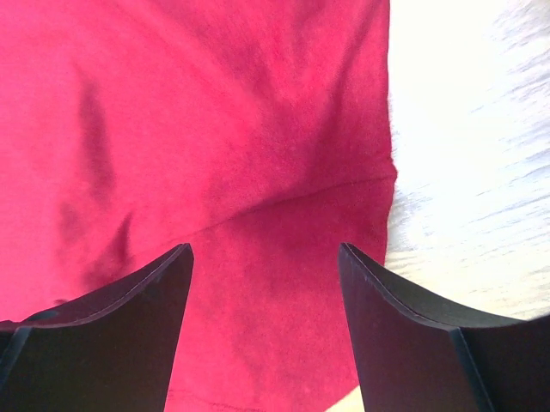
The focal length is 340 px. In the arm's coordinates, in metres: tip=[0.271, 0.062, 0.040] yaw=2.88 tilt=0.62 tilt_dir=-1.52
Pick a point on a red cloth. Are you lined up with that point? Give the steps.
Red cloth: pixel (222, 126)
Spot straight below the gripper: (277, 229)
Offset right in the picture ~ -0.026 m
Offset up in the picture ~ 0.053 m
Picture right, in the arm's axes = (cos(yaw), sin(yaw)) = (cos(2.88), sin(2.88)) = (-0.966, 0.259)
Picture up, in the arm's axes = (-sin(yaw), cos(yaw)) = (-0.259, -0.966)
Move = offset right * picture right + offset up * picture up = -0.026 * (-0.966, 0.259) + 0.053 * (-0.259, -0.966) = (0.011, -0.058) m
Goal = tip + move = (0.271, 0.062) + (0.011, -0.058) = (0.282, 0.004) m
Distance to move = sqrt(0.011**2 + (-0.058)**2) = 0.059 m
Lined up (within 0.02 m)? 0.059 >= 0.02, so no
